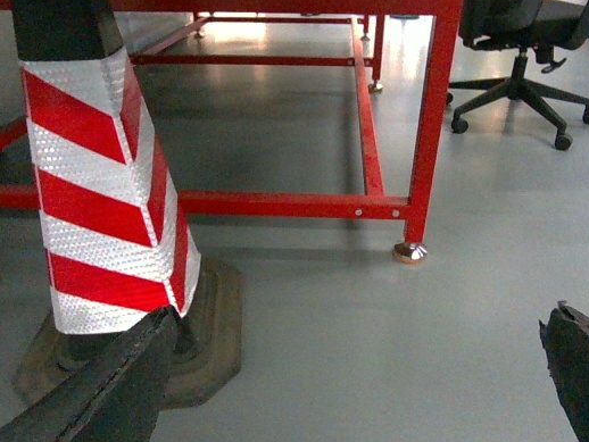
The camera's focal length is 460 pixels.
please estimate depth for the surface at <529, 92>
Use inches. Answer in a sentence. Measured from the camera, the surface at <529, 92> is 66.0 inches away.
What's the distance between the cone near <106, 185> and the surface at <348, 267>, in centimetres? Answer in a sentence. Going straight from the cone near <106, 185> to the surface at <348, 267> covers 56.4 centimetres.
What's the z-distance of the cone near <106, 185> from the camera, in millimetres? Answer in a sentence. The z-distance from the camera to the cone near <106, 185> is 647 millimetres.
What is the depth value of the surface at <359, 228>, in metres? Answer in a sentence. From where the picture was taken, the surface at <359, 228> is about 1.158 metres away.
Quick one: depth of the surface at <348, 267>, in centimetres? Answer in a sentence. The distance from the camera to the surface at <348, 267> is 102.9 centimetres.
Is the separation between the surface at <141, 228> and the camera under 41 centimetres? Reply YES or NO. NO.
